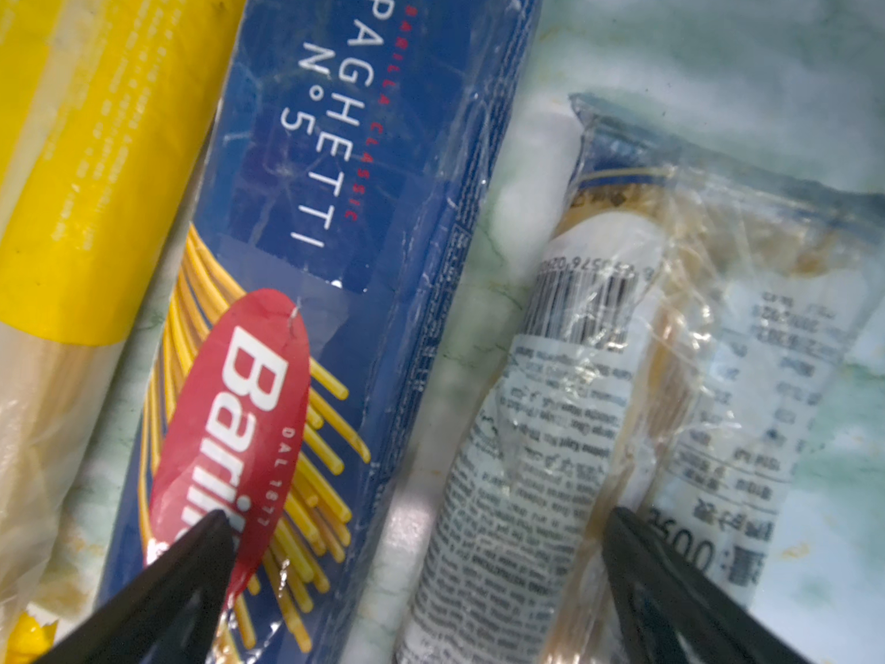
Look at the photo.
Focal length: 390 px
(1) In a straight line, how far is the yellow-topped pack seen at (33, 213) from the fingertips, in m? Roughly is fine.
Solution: 0.13 meters.
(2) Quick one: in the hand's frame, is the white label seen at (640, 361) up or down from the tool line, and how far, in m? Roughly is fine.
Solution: 0.04 meters up.
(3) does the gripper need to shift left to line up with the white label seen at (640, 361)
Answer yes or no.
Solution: No.
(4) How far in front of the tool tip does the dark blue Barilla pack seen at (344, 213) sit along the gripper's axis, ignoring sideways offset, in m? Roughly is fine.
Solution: 0.03 meters.
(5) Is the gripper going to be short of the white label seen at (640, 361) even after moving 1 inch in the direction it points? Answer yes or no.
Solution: No.
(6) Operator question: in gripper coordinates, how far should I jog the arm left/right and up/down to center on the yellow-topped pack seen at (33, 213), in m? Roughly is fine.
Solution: 0.11 meters left and 0.06 meters up.
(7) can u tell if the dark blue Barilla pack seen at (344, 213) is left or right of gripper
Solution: Left.
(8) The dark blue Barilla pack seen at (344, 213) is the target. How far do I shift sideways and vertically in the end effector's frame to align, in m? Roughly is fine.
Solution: 0.02 meters left and 0.07 meters up.
